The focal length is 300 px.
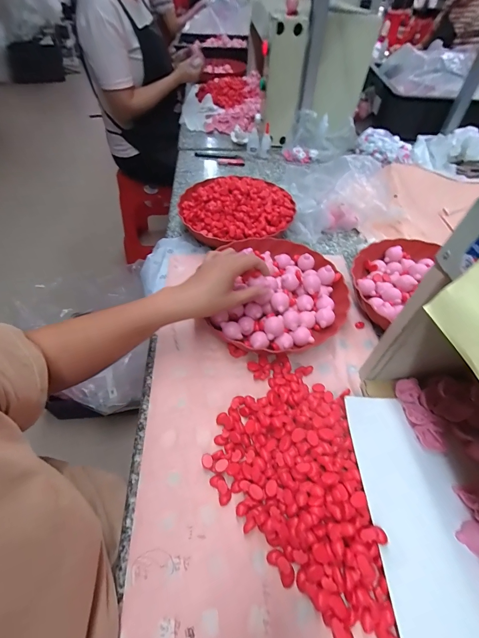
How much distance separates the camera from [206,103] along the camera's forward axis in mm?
1022

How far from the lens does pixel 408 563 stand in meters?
0.30

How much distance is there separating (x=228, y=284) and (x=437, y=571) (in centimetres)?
37.6

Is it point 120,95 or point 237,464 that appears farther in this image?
point 120,95

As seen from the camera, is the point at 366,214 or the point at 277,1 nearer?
the point at 366,214

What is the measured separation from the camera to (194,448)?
14.46 inches

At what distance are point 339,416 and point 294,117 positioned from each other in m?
0.81

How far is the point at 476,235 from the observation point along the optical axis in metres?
0.23

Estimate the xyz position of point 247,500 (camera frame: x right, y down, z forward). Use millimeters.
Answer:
(8, 196, 323)

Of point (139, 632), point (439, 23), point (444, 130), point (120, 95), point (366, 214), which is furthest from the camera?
point (439, 23)

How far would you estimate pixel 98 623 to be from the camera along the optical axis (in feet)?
0.82

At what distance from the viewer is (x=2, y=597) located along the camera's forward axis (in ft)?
0.56

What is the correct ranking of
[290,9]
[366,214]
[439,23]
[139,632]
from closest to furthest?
[139,632] < [366,214] < [290,9] < [439,23]

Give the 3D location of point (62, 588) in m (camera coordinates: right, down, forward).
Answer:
(-0.127, 0.194, 0.214)

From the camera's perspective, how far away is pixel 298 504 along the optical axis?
31.5 cm

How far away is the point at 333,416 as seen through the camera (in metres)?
0.38

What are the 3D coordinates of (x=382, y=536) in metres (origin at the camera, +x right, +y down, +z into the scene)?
(0.141, 0.214, 0.294)

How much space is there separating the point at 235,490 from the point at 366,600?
151 mm

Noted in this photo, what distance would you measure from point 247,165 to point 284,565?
0.85 m

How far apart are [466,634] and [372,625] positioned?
0.280 ft

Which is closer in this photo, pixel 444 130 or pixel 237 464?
pixel 237 464

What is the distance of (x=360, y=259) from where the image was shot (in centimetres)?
53.7

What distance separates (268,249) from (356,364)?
25.6 cm
